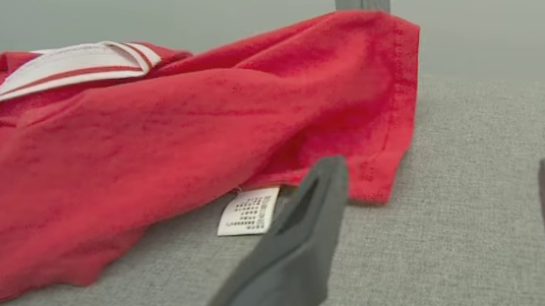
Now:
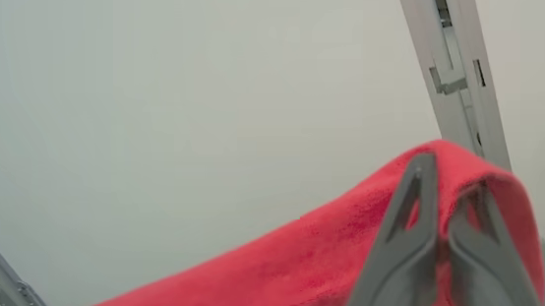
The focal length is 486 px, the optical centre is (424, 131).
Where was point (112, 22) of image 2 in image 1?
out of view
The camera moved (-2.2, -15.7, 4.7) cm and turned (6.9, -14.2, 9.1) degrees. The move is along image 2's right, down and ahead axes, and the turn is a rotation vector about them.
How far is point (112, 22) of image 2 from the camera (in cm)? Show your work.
Same point in image 1: out of view, so can't triangulate
Depth by eye ≈ 66.0 cm
